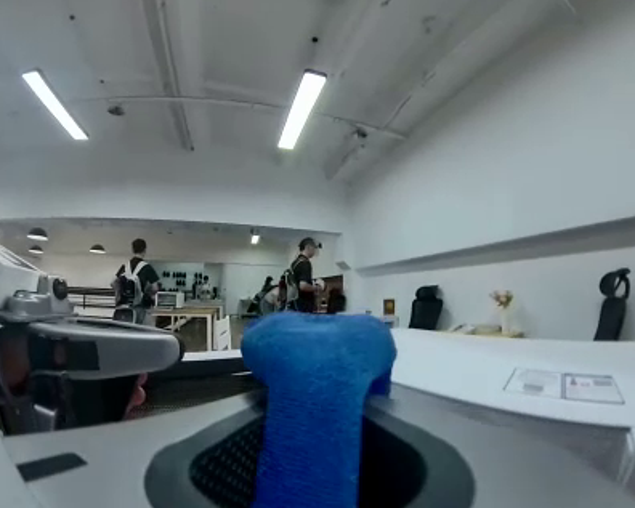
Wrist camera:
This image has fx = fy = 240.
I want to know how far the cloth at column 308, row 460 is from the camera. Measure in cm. It's roughly 6.7 centimeters from the lens.
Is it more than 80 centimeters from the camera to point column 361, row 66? yes
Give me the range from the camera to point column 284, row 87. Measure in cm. I'd say 252.7 centimeters.
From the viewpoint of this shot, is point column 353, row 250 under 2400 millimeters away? no
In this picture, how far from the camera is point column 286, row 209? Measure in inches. About 151.4 inches.
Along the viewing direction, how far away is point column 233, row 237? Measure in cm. It's about 466.9 centimeters away.
